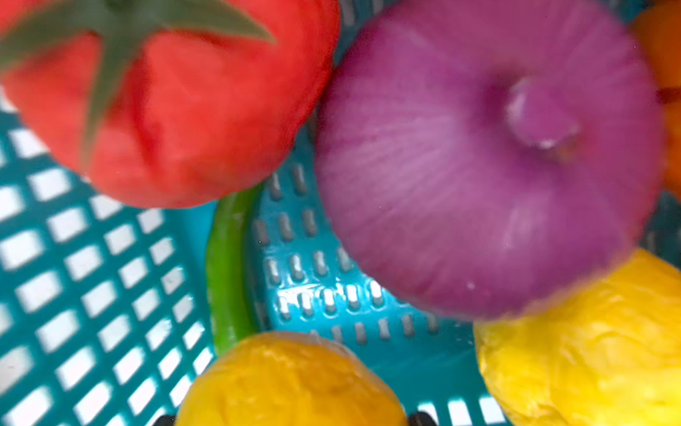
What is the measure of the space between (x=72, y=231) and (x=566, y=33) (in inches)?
4.58

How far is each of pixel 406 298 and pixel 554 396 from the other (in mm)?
45

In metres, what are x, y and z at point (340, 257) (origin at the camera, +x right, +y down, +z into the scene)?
(-0.001, 0.015, 0.147)

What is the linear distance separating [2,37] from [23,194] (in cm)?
3.8

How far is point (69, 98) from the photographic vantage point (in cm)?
6.7

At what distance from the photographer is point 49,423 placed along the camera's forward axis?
3.37 inches

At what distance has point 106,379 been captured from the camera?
0.10 meters

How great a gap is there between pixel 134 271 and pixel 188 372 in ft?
0.13

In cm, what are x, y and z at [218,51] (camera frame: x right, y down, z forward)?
(-2.1, -2.6, 6.7)

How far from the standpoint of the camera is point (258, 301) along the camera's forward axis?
0.15m

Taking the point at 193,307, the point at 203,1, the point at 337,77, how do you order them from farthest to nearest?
1. the point at 193,307
2. the point at 337,77
3. the point at 203,1

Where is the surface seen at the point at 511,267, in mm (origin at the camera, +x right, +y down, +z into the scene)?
(33, 10, 85)

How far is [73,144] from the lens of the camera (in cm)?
7.0

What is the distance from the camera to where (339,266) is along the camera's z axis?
5.83 inches

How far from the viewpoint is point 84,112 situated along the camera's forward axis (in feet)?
0.22

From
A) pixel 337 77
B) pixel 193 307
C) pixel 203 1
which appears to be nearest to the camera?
pixel 203 1

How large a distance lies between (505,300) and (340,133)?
0.156 feet

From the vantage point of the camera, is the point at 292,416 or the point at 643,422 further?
the point at 643,422

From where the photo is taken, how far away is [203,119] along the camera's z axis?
70 millimetres

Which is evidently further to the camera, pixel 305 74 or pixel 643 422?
pixel 643 422

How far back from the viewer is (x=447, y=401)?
148 millimetres

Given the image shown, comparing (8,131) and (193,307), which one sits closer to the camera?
(8,131)

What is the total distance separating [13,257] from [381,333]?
0.12 m
